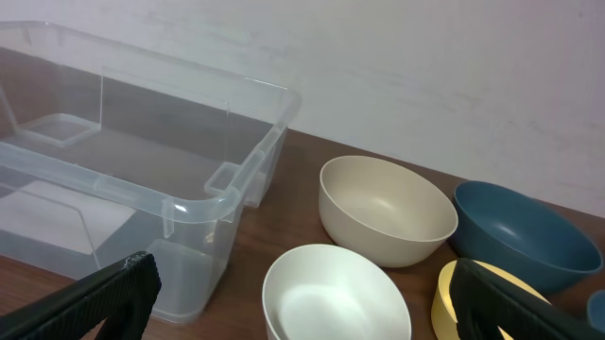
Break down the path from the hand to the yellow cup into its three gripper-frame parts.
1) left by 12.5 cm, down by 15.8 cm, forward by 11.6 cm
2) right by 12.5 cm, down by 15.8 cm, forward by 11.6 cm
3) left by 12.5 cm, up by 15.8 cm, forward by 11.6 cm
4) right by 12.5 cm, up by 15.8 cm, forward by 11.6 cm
2
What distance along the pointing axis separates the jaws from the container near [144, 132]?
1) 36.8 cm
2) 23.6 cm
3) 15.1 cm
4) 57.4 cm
1
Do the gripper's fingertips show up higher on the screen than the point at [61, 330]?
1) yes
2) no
1
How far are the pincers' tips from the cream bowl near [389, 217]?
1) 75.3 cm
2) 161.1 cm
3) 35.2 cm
3
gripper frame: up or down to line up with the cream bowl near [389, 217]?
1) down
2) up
1
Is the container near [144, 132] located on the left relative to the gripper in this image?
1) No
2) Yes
2
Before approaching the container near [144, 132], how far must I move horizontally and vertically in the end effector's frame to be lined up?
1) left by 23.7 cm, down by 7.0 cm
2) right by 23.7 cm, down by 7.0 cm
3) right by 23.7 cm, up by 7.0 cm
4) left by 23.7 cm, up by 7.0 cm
1
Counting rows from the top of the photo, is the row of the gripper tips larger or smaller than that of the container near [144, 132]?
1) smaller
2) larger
2
